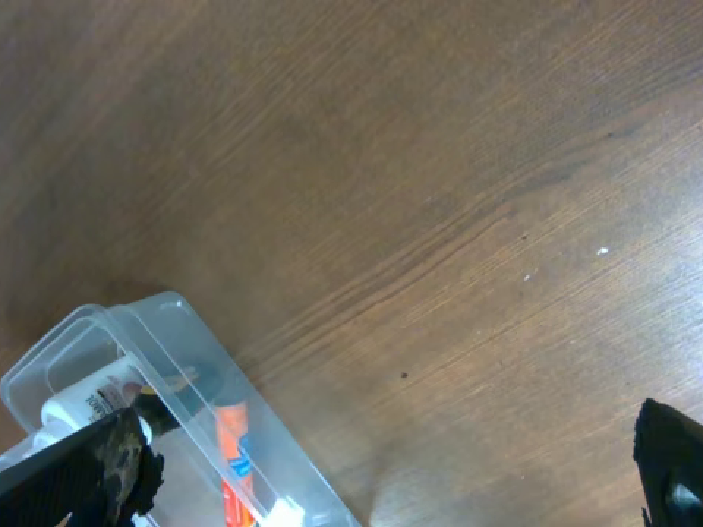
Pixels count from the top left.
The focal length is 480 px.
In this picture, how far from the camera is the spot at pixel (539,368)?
~36.6 cm.

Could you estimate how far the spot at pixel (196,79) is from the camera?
~39.0 cm.

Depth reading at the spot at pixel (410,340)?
~38.9 cm.

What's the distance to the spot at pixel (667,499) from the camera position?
~7.8 cm.

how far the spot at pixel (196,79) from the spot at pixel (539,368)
~35.9 cm.

